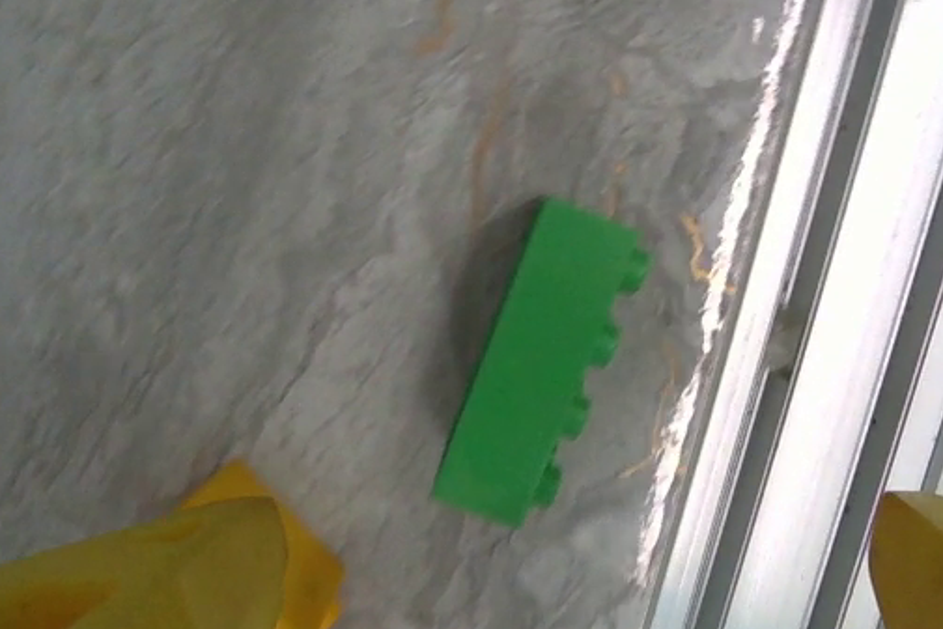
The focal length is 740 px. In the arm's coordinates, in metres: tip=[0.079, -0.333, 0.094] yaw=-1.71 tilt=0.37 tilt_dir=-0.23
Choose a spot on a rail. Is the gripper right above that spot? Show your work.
Rail: at (872, 279)
Where the gripper would land: (564, 422)
Offset right in the picture: about 0.073 m
Offset up in the picture: about 0.024 m
Picture right, in the arm's axes = (cos(yaw), sin(yaw)) = (cos(-1.71), sin(-1.71)) = (-0.139, -0.990)
Picture up, in the arm's axes = (-sin(yaw), cos(yaw)) = (0.990, -0.139)
Move = offset right * picture right + offset up * picture up = 0.073 * (-0.139, -0.990) + 0.024 * (0.990, -0.139) = (0.014, -0.076) m
Goal = tip + move = (0.079, -0.333) + (0.014, -0.076) = (0.093, -0.409) m
Distance to move = sqrt(0.014^2 + (-0.076)^2) = 0.077 m
Lined up (within 0.02 m)? 0.077 >= 0.02, so no
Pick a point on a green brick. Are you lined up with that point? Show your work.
Green brick: at (540, 359)
Where the gripper would land: (564, 422)
Offset right in the picture: about -0.005 m
Offset up in the picture: about 0.012 m
Picture right, in the arm's axes = (cos(yaw), sin(yaw)) = (cos(-1.71), sin(-1.71)) = (-0.139, -0.990)
Picture up, in the arm's axes = (-sin(yaw), cos(yaw)) = (0.990, -0.139)
Move = offset right * picture right + offset up * picture up = -0.005 * (-0.139, -0.990) + 0.012 * (0.990, -0.139) = (0.013, 0.003) m
Goal = tip + move = (0.079, -0.333) + (0.013, 0.003) = (0.092, -0.330) m
Distance to move = sqrt(0.013^2 + 0.003^2) = 0.013 m
Lined up (within 0.02 m)? 0.013 < 0.02, so yes
